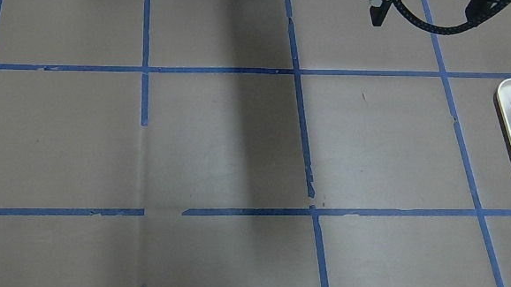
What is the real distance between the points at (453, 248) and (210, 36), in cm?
48.2
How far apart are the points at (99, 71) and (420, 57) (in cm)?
52.0
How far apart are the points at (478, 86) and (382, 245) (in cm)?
33.2
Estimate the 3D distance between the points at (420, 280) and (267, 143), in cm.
27.9
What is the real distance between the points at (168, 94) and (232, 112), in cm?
10.2
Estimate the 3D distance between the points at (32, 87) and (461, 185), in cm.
65.6
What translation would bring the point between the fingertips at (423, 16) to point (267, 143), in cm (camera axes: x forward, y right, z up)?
33.3, -10.7, -13.2
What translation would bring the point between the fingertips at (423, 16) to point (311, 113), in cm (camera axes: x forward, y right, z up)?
36.3, -3.6, -8.7
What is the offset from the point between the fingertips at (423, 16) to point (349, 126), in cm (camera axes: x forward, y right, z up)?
35.9, 2.2, -10.8
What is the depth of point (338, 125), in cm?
93.9
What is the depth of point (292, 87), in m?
0.963
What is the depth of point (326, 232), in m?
0.851
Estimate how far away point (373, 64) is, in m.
0.993
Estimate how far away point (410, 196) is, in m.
0.882
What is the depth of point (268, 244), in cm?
83.6
